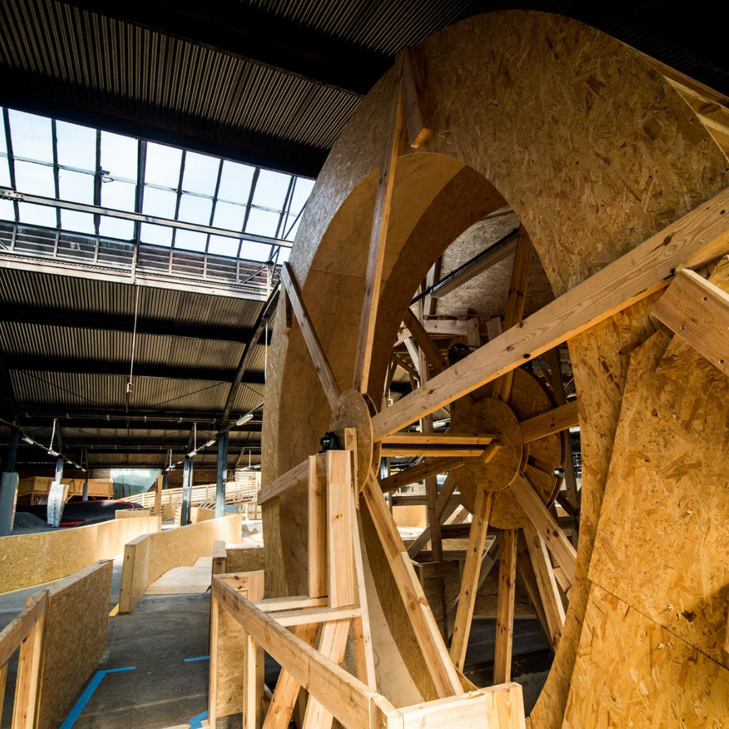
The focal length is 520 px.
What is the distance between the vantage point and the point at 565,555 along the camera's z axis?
4.15 meters

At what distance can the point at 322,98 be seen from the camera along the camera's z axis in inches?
220

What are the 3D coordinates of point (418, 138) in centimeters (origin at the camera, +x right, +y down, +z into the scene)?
(36, -151, 343)

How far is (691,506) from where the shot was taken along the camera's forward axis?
1.81 m

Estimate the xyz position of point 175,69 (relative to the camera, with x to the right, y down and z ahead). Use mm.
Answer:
(-1884, -2932, 5129)

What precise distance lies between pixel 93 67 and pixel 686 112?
5.45 meters

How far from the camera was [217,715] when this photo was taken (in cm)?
456

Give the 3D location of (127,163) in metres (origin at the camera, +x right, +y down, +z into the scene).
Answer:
(-5.86, -4.97, 12.77)

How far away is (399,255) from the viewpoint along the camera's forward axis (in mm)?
5934

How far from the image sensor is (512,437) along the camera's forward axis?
4.88 meters

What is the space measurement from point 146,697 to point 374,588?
257 centimetres

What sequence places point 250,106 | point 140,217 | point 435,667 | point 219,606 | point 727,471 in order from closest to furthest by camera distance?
point 727,471, point 435,667, point 219,606, point 250,106, point 140,217

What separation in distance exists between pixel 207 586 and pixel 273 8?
1129 cm

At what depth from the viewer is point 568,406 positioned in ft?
13.9

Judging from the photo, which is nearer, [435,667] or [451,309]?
[435,667]

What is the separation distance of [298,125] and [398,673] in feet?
19.4

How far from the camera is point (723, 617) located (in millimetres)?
1704

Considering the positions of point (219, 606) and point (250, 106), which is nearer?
point (219, 606)

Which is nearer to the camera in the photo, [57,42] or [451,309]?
[57,42]

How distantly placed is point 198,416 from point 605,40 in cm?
2178

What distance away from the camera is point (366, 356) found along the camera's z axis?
399cm

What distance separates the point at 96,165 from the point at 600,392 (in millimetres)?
14013

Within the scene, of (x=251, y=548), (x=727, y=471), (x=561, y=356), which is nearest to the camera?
(x=727, y=471)
